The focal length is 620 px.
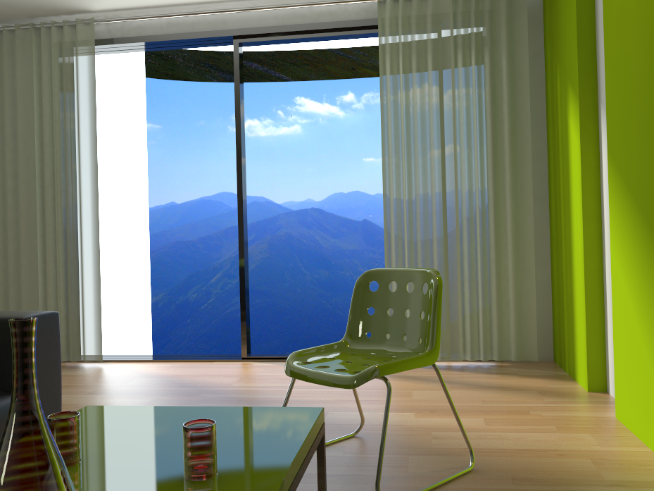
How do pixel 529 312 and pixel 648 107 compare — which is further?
pixel 529 312

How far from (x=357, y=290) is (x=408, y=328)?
0.30 meters

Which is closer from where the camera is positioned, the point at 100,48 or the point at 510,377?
the point at 510,377

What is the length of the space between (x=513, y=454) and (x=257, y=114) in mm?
9109

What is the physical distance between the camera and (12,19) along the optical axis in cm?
477

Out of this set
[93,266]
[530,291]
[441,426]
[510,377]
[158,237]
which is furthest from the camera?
[158,237]

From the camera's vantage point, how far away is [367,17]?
451 centimetres

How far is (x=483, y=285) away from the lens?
168 inches

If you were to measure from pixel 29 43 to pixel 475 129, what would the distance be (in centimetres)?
341

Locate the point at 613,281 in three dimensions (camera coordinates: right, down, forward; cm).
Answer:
(135, 17, 293)

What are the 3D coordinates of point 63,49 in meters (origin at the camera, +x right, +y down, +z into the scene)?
(-2.01, -1.49, 4.75)

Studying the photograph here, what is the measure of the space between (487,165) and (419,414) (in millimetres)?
1932

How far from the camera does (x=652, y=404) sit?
97.4 inches

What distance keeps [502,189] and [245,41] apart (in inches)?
86.1

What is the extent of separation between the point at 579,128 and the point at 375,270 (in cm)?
163

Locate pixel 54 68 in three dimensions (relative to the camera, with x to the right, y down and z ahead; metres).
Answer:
(-2.05, -1.33, 4.72)

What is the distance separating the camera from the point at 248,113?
1084cm

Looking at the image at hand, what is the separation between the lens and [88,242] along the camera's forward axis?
4699mm

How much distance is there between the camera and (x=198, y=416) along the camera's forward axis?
194 centimetres

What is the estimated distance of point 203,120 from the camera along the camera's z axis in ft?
35.2

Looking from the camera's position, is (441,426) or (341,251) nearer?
(441,426)

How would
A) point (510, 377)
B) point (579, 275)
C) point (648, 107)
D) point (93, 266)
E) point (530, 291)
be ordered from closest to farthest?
1. point (648, 107)
2. point (579, 275)
3. point (510, 377)
4. point (530, 291)
5. point (93, 266)

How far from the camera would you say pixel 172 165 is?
34.6ft
